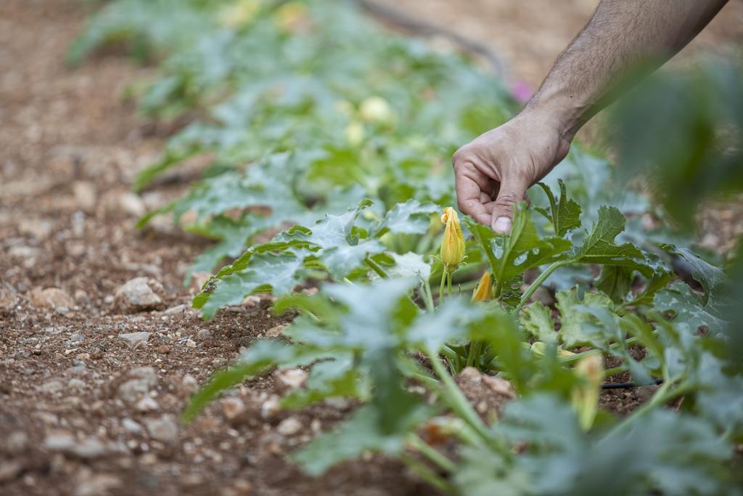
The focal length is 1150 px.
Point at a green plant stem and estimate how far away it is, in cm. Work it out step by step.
Location: (461, 402)
Opposite edges: (427, 353), (498, 451)
Apparent size = √((498 - 427)² + (451 - 353)²) = 121 px
Physical size ≈ 11.3 cm
Distance = focal length × physical size / apparent size = 1150 × 11.3 / 121 = 107.4 cm
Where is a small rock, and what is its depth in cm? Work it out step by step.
Location: (74, 445)
Opposite edges: (43, 440), (104, 451)
Apparent size = √((104 - 43)² + (451 - 440)²) = 62 px
Physical size ≈ 5.9 cm
Distance = focal length × physical size / apparent size = 1150 × 5.9 / 62 = 109.4 cm
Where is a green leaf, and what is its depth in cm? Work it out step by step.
Location: (357, 438)
Opposite edges: (296, 461), (429, 413)
Apparent size = √((429 - 296)² + (461 - 413)²) = 141 px
Physical size ≈ 12.5 cm
Distance = focal length × physical size / apparent size = 1150 × 12.5 / 141 = 102.0 cm
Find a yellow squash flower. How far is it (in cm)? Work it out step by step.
Location: (588, 390)
Opposite edges: (583, 429), (593, 354)
Apparent size = √((593 - 583)² + (429 - 354)²) = 76 px
Physical size ≈ 6.9 cm
Distance = focal length × physical size / apparent size = 1150 × 6.9 / 76 = 104.4 cm
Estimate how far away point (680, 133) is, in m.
0.938
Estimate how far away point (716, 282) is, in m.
1.303
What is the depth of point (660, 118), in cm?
93.8
